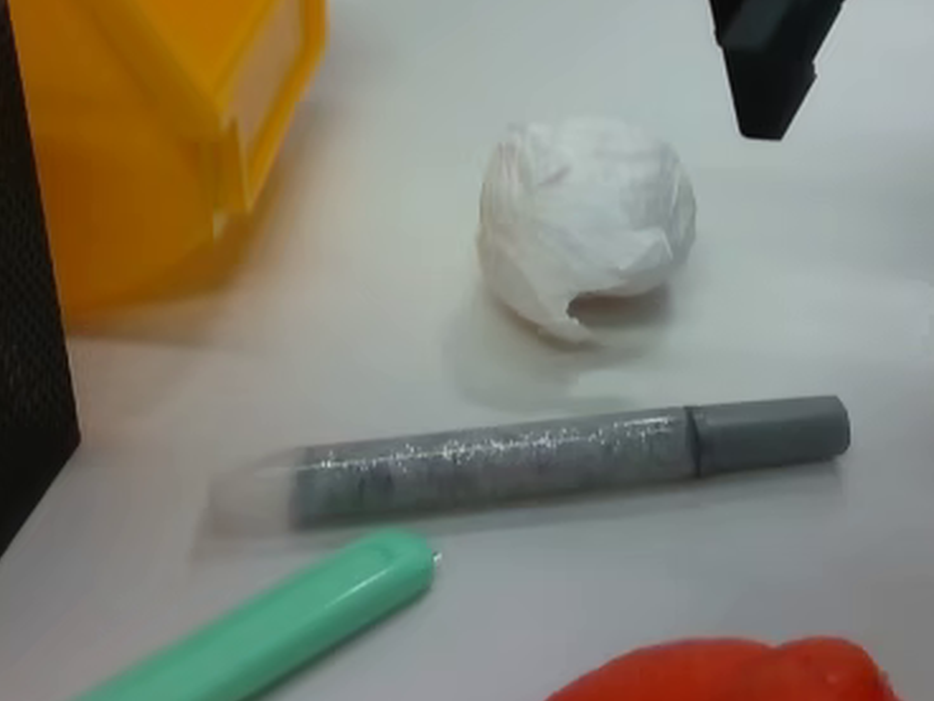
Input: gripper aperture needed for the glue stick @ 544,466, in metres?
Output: 0.016 metres.
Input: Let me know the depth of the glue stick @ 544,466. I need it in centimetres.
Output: 30.8 centimetres.
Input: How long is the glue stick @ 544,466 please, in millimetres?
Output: 129 millimetres.
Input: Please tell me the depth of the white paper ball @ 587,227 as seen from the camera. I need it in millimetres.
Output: 345 millimetres.
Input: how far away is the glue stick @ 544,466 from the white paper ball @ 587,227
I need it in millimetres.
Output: 62 millimetres.
